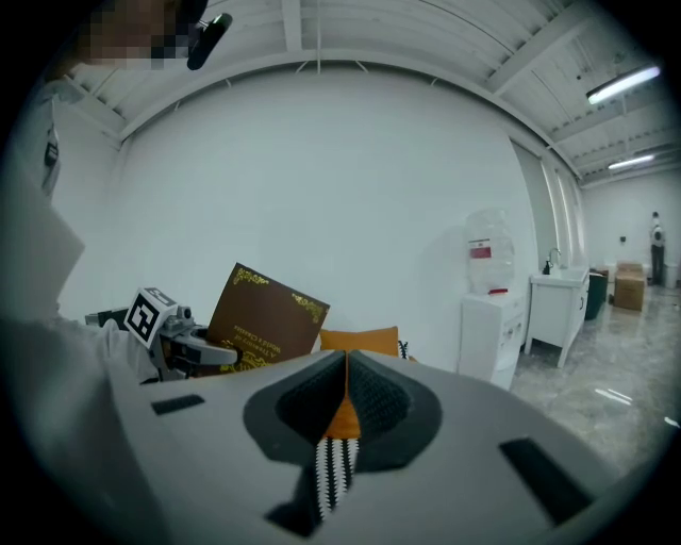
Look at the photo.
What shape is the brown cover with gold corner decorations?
It is rectangular.
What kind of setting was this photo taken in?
It was taken indoors, in a large white-walled room with a shiny grey floor.
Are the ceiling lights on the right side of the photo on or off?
on
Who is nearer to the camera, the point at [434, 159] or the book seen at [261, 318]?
the book seen at [261, 318]
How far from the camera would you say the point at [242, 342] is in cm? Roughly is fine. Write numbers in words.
twenty centimetres
